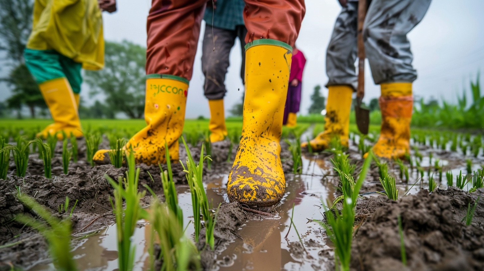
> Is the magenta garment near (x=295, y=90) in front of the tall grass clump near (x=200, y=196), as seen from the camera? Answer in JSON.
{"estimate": false}
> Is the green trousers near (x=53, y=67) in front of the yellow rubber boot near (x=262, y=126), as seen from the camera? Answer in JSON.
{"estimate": false}
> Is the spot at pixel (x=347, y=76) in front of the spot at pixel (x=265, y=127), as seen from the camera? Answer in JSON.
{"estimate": false}
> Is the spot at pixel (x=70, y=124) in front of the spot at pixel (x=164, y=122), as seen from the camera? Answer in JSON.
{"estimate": false}
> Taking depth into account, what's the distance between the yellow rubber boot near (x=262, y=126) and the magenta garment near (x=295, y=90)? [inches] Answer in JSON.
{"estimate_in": 63.6}
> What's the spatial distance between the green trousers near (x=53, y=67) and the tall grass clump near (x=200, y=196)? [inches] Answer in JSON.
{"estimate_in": 43.7}
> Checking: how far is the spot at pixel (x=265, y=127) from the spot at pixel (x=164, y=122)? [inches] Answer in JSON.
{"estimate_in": 10.0}
